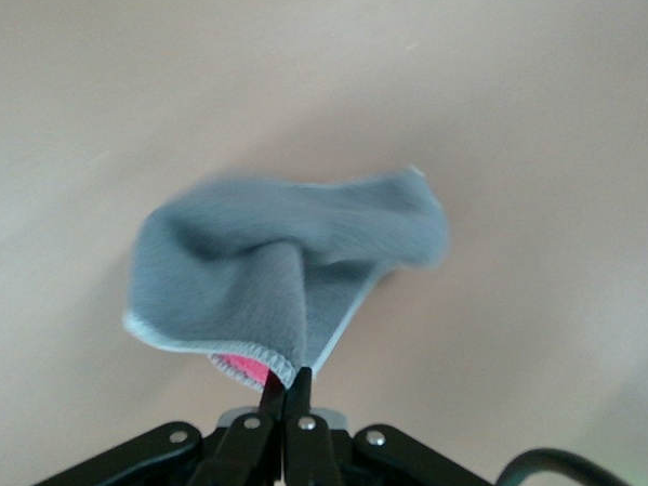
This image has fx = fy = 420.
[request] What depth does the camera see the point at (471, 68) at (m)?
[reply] about 0.335 m
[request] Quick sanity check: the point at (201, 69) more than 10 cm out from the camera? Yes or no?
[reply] yes
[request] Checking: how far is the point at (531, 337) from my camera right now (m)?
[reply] about 0.385 m
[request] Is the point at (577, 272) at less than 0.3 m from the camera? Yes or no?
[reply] no
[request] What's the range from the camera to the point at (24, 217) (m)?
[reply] about 0.253 m
